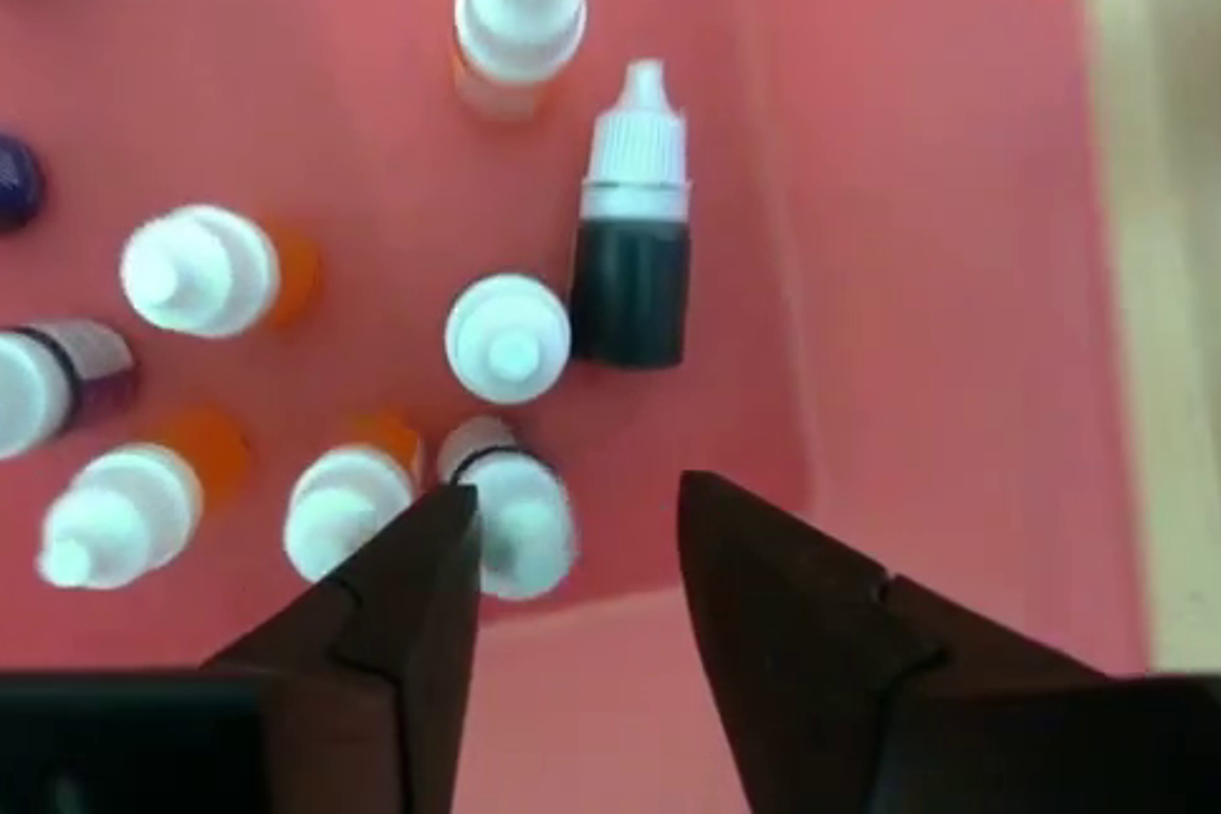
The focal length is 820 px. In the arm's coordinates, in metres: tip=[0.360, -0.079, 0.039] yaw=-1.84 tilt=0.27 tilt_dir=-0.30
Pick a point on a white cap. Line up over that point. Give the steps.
White cap: pixel (506, 337)
Spot straight below the gripper: (574, 483)
Error right in the picture ≈ -0.010 m
Error up in the picture ≈ 0.022 m
Picture right, in the arm's axes = (cos(yaw), sin(yaw)) = (cos(-1.84), sin(-1.84)) = (-0.266, -0.964)
Picture up, in the arm's axes = (-sin(yaw), cos(yaw)) = (0.964, -0.266)
Move = error right × picture right + error up × picture up = -0.010 × (-0.266, -0.964) + 0.022 × (0.964, -0.266) = (0.024, 0.004) m
New position = tip + move = (0.360, -0.079) + (0.024, 0.004) = (0.384, -0.075) m
Distance to move = √(0.024² + 0.004²) = 0.024 m
Lined up already (within 0.02 m)? 0.024 ≥ 0.02, so no
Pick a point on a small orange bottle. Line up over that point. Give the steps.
Small orange bottle: pixel (355, 489)
Spot straight below the gripper: (574, 483)
Error right in the picture ≈ -0.031 m
Error up in the picture ≈ 0.001 m
Picture right, in the arm's axes = (cos(yaw), sin(yaw)) = (cos(-1.84), sin(-1.84)) = (-0.266, -0.964)
Picture up, in the arm's axes = (-sin(yaw), cos(yaw)) = (0.964, -0.266)
Move = error right × picture right + error up × picture up = -0.031 × (-0.266, -0.964) + 0.001 × (0.964, -0.266) = (0.009, 0.030) m
New position = tip + move = (0.360, -0.079) + (0.009, 0.030) = (0.369, -0.049) m
Distance to move = √(0.009² + 0.030²) = 0.031 m
Lined up already (within 0.02 m)? 0.031 ≥ 0.02, so no
